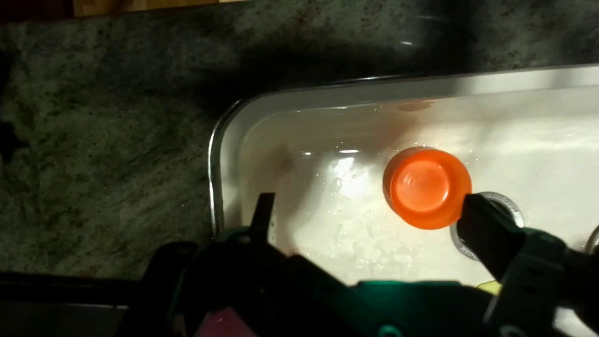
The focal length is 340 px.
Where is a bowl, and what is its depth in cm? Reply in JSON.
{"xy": [426, 187], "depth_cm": 53.6}
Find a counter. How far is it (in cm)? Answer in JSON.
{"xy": [112, 140], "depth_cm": 36.8}
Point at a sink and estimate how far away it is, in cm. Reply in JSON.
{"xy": [537, 122], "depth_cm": 51.6}
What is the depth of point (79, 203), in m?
0.38
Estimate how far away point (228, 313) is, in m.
0.27
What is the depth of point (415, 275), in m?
0.55
